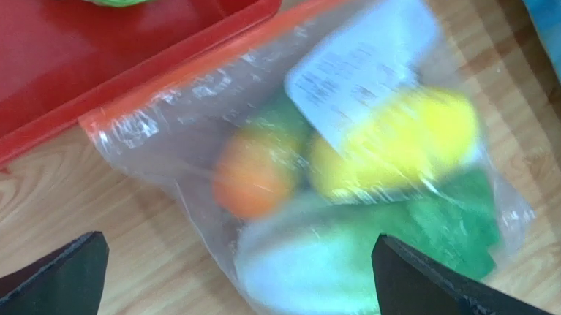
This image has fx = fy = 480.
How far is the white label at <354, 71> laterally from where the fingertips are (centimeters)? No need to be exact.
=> 7 to the right
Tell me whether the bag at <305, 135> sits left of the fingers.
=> No
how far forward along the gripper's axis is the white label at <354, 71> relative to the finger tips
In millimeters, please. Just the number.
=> 156
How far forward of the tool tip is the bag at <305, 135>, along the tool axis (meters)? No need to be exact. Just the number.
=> 0.14
